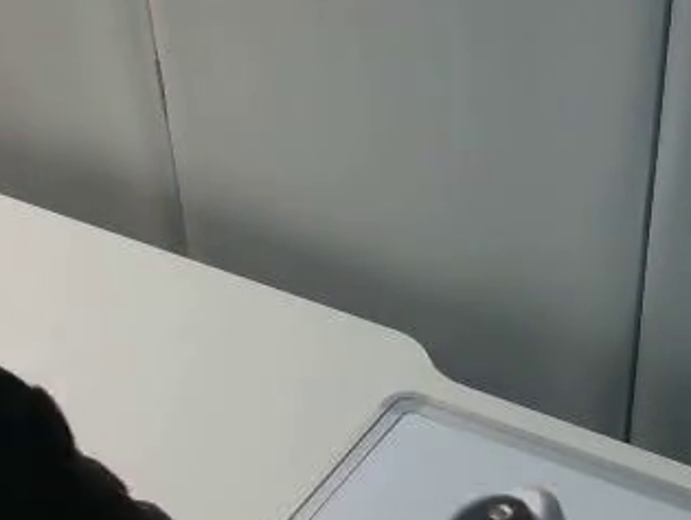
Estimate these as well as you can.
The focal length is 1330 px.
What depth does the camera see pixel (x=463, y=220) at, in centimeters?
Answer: 91.5 centimeters
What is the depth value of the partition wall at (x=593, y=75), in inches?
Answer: 31.1 inches
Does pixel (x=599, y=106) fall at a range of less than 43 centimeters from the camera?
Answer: no
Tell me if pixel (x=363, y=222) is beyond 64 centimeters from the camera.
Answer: yes
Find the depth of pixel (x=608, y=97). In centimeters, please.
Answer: 79.0 centimeters
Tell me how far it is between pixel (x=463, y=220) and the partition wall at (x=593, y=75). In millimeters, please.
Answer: 164 millimeters
